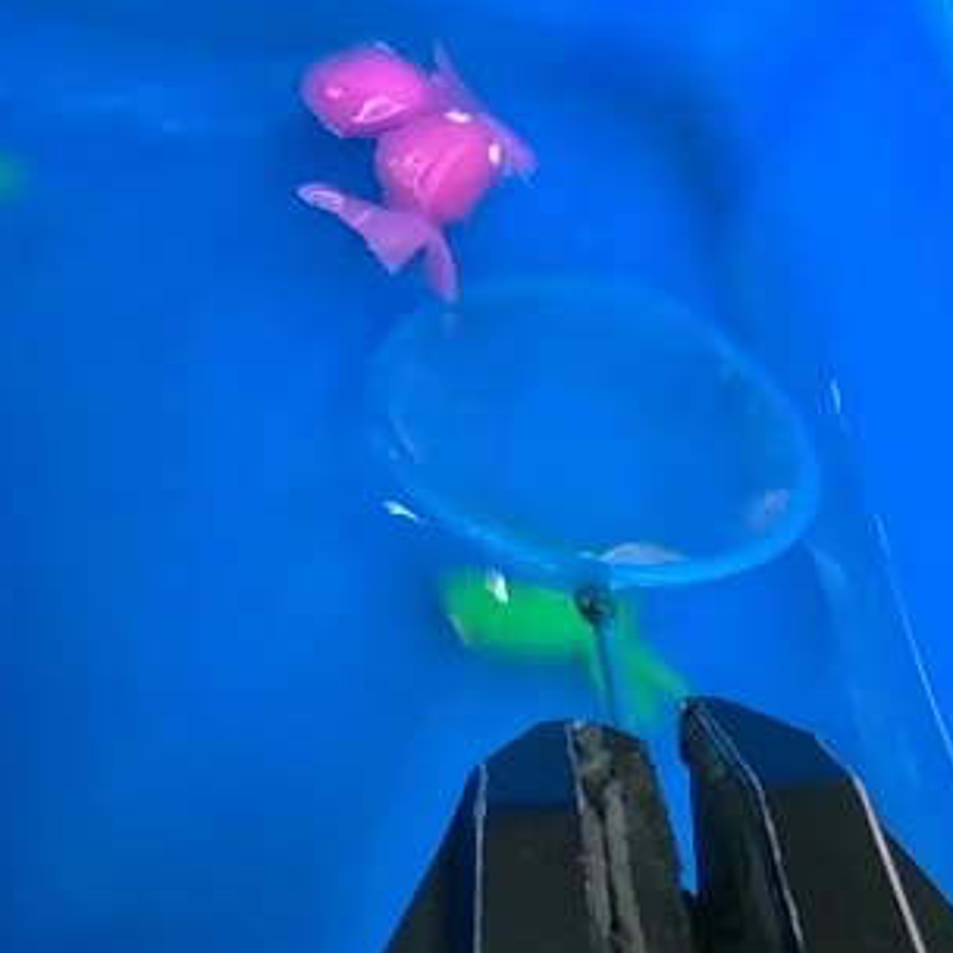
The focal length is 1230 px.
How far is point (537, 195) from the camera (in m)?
0.215
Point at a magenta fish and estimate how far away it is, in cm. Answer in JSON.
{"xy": [443, 148], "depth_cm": 19.2}
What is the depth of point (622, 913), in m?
0.068
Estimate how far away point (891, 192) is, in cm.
19.7
